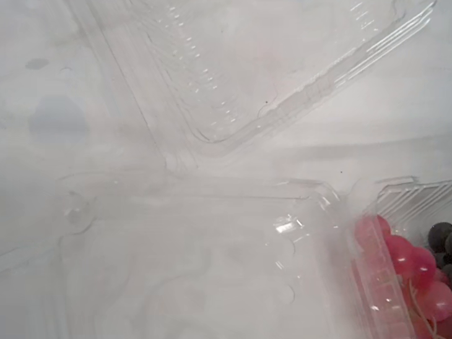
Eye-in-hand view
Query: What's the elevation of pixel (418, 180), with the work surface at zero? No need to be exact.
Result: Measured up from the work surface, pixel (418, 180) is at 0 millimetres.
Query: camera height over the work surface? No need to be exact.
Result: The lens's height over the work surface is 203 millimetres.
